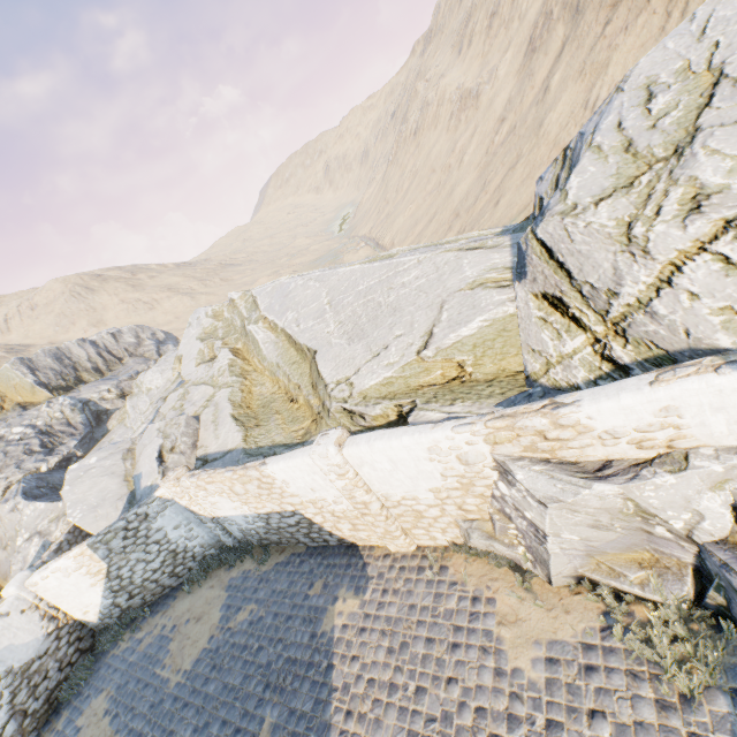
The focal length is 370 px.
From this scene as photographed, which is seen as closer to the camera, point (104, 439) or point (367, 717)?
point (367, 717)

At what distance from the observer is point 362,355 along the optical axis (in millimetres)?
10164

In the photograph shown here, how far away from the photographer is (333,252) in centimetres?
6494

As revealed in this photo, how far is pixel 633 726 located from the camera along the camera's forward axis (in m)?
4.38

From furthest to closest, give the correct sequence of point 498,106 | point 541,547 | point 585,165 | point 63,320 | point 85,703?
point 63,320 > point 498,106 > point 85,703 > point 585,165 > point 541,547

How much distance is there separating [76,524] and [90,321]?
214ft

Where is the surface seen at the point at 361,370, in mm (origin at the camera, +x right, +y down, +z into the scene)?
(-200, 46, 9844)

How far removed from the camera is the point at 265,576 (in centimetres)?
1008

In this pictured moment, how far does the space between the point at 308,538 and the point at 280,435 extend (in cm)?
323

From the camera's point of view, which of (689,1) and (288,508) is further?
(689,1)

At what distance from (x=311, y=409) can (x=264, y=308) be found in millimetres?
6108

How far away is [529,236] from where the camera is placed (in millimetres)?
6457

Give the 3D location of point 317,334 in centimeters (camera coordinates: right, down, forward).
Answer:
(-168, -111, 1208)

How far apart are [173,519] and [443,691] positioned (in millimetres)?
9202

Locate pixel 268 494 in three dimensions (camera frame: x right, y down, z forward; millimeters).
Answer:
(-2471, 3128, 9141)

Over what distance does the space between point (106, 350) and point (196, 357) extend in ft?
65.7

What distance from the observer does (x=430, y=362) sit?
8711 mm

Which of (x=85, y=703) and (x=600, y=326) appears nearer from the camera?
(x=600, y=326)

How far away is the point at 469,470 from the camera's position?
6.12m

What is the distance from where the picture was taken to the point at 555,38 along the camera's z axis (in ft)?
127

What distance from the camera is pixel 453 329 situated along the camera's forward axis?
8477 mm

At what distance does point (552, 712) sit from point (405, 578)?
3.23 m

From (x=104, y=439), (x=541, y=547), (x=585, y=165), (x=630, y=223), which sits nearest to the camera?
(x=630, y=223)
